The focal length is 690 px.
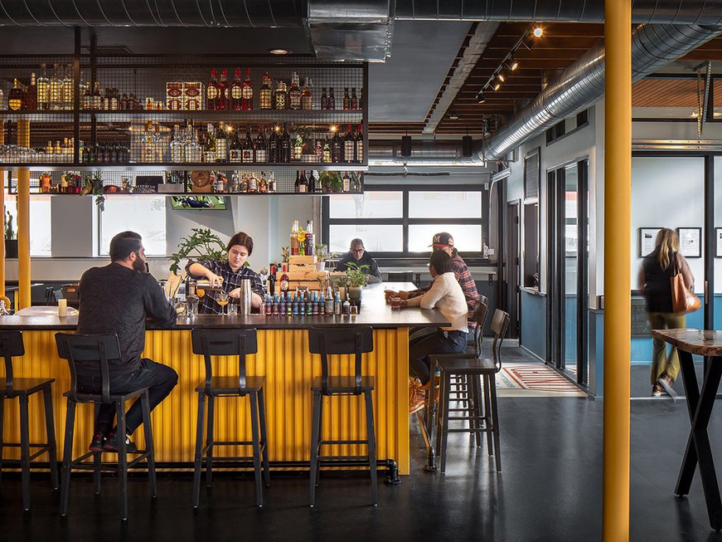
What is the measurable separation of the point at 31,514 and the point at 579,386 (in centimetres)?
552

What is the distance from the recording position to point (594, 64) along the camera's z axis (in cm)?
541

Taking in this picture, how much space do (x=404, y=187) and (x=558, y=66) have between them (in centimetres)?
571

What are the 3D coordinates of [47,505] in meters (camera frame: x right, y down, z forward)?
(-1.92, 1.43, 4.26)

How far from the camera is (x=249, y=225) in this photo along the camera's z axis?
11453 mm

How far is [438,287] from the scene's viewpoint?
5.40m

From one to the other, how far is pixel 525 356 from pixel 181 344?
6145mm

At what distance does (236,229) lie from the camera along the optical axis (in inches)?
453

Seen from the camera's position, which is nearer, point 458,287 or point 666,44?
point 666,44

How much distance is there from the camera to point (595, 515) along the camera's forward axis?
3988mm

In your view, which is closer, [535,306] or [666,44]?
[666,44]

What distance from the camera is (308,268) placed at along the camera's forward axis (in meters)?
6.90

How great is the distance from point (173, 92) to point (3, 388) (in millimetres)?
2794

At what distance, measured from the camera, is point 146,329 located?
15.3 feet

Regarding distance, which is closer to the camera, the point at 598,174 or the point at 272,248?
the point at 598,174

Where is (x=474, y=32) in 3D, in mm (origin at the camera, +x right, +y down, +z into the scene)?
(962, -2016, 5795)

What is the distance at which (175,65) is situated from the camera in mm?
5702

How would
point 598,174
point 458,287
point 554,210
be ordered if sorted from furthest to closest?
point 554,210 > point 598,174 > point 458,287

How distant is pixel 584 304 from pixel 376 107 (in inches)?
133

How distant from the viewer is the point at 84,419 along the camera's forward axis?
478 cm

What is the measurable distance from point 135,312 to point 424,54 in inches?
133

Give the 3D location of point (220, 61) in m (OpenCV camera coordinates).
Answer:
(-1.33, -2.00, 6.58)

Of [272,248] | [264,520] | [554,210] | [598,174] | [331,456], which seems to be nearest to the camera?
[264,520]
